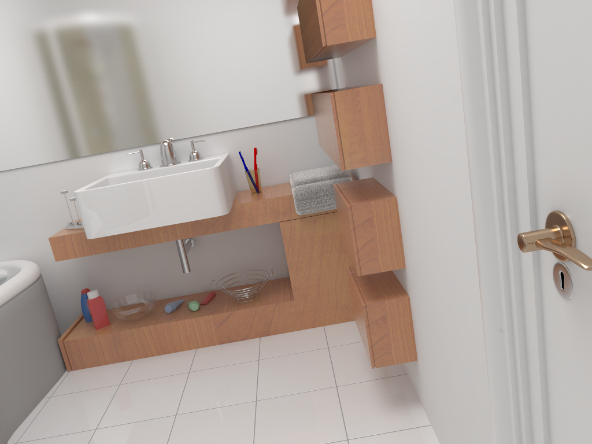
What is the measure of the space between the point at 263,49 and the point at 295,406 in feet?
5.68

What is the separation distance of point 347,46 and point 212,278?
164 centimetres

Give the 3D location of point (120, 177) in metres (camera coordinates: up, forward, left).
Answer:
(0.23, 2.63, 0.90)

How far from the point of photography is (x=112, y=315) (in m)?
2.84

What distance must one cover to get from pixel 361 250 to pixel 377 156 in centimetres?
31

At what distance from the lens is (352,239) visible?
5.53 feet

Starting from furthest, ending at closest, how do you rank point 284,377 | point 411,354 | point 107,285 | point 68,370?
point 107,285
point 68,370
point 284,377
point 411,354

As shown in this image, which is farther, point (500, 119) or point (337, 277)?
point (337, 277)

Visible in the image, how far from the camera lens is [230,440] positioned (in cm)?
188

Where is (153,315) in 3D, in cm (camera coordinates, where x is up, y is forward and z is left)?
(-50, 272, 76)

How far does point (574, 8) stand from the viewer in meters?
0.54

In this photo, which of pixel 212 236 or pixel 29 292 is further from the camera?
pixel 212 236

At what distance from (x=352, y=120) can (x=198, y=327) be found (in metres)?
1.49

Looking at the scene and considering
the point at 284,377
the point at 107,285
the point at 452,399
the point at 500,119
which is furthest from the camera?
the point at 107,285

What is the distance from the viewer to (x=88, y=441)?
203 cm

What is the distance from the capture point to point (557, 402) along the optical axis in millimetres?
745

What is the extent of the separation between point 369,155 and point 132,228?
1.19m

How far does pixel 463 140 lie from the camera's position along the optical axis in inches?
37.4

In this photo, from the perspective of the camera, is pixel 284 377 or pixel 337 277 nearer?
pixel 284 377

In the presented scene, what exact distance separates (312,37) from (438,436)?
1.42m

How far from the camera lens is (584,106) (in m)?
0.55

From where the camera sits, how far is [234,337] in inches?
104

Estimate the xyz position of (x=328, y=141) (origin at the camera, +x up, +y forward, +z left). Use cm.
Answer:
(30, 194, -12)
